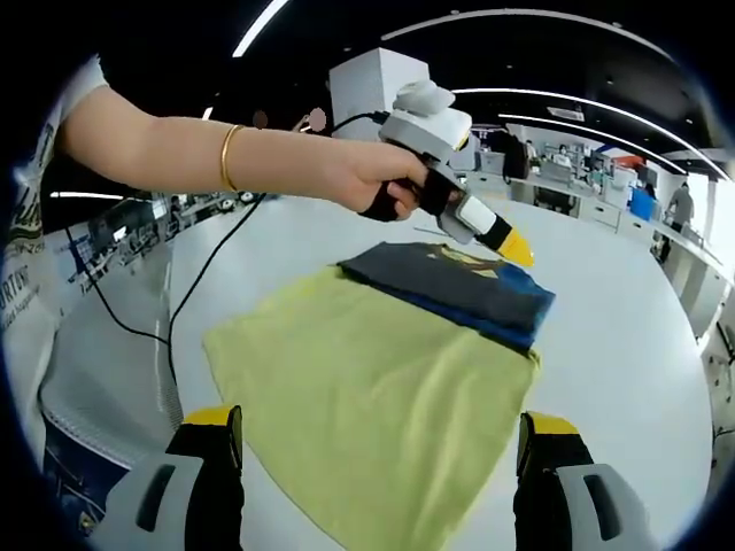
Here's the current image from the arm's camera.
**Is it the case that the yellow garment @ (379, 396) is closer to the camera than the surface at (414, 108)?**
Nope

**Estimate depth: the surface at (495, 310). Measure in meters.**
Looking through the camera, the surface at (495, 310) is about 0.287 meters away.

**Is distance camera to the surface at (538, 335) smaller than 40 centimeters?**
Yep

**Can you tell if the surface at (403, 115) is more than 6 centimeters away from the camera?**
Yep

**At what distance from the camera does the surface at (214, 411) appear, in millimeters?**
The camera sees the surface at (214, 411) at a depth of 79 millimeters.

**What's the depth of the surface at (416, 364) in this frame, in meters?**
The z-distance from the camera to the surface at (416, 364) is 0.235 meters.

